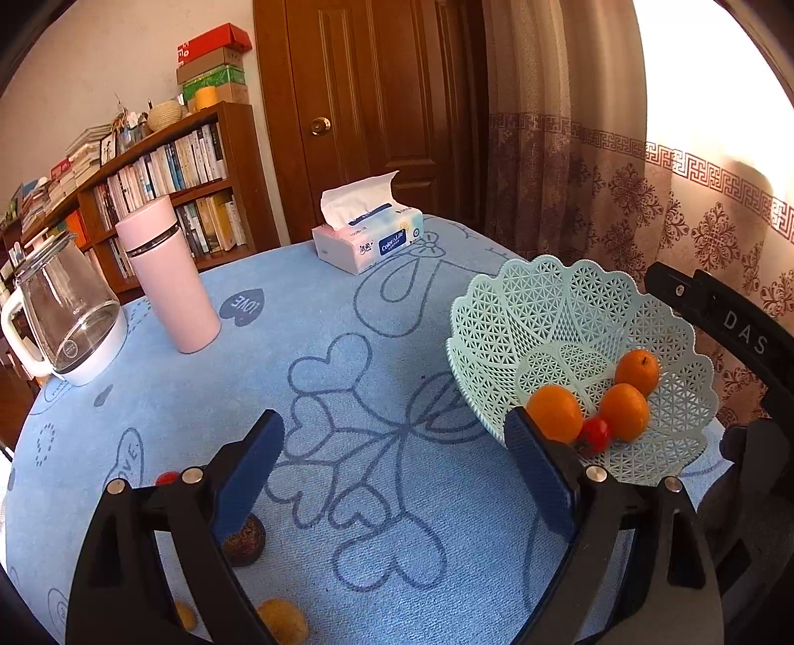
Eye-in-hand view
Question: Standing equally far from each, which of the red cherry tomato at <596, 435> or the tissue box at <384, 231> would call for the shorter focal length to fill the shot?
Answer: the tissue box

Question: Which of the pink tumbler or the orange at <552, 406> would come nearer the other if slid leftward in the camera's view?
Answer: the orange

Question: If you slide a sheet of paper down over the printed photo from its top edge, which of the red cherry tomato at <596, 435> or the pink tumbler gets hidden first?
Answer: the pink tumbler

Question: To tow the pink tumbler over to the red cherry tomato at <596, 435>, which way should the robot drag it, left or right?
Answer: right

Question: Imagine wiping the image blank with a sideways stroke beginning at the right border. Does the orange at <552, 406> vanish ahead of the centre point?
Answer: yes

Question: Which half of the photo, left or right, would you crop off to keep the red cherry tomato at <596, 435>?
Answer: left

